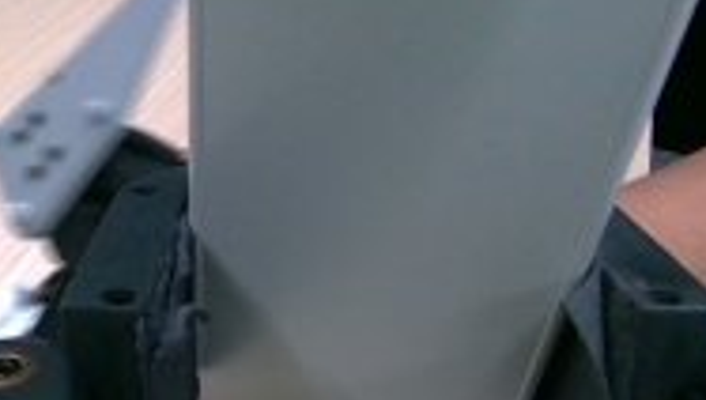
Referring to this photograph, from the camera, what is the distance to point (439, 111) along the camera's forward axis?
0.075 m

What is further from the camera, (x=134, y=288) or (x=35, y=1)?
(x=35, y=1)

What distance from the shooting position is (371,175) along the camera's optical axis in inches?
3.13

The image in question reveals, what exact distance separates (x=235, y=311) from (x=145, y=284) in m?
0.016

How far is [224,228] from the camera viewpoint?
84mm

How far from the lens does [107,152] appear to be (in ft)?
0.722

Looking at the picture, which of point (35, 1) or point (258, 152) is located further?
point (35, 1)

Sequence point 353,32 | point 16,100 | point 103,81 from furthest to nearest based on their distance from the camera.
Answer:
point 16,100, point 103,81, point 353,32

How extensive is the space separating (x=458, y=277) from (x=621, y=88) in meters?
0.025

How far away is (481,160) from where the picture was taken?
78 mm

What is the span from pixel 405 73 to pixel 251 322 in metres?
0.035

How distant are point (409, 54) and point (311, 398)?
0.046 m

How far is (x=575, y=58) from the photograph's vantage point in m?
0.072

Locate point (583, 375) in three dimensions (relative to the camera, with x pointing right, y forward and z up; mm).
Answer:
(24, 87, -18)

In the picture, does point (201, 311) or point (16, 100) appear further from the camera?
point (16, 100)

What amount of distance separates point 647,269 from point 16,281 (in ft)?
1.145

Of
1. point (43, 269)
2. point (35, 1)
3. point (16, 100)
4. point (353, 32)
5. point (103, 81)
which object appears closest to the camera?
point (353, 32)

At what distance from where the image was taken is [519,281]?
0.283ft

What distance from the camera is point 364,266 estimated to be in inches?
3.38

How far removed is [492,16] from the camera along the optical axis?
7.0 cm

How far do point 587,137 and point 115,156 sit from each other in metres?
0.169

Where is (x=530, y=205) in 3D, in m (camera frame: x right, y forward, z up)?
(0.017, 0.081, -0.001)

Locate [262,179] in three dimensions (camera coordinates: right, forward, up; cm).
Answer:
(-0.9, 8.0, 0.2)
